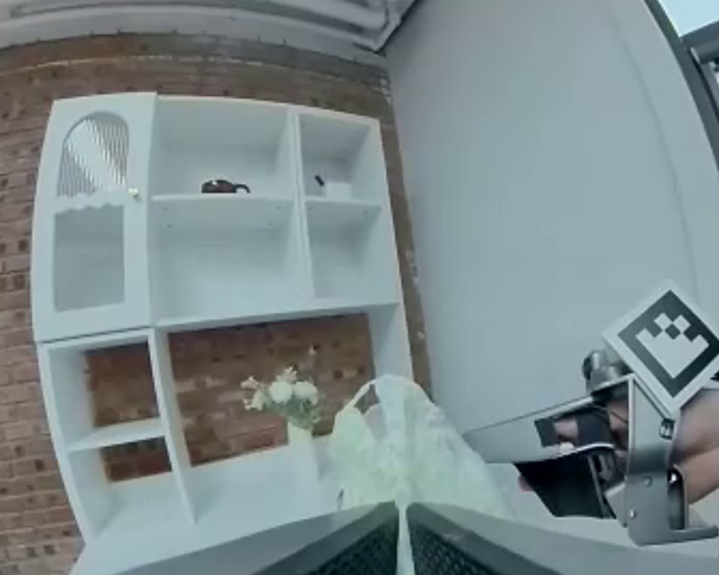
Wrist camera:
- How far would I have to move to get from the surface at (529, 342) to the surface at (368, 335) in a straight line, in centimetres? Number only.
= 62.4
- what depth is the surface at (368, 335) at
Give it in centimetres. Number only.
= 130.5
- Order the surface at (529, 342) and the surface at (664, 136) by distance to the camera: which is closest?
= surface at (664, 136)
- What depth does the camera see the surface at (561, 282) at, in centimetres? Number only.
= 91.2
- Could you figure out which of the surface at (468, 189) and the surface at (539, 119) is farther away?
= surface at (468, 189)
- Any idea how far the surface at (539, 119) is from the surface at (142, 445), in centimetres? Number only.
= 168.5
- Give me the range from the camera to the surface at (142, 445). Give it in centimetres. Number only.
= 88.9
- Give me the direct distance from the surface at (468, 189) to the surface at (561, 282). Give it in centimetres. Number only.
= 52.6
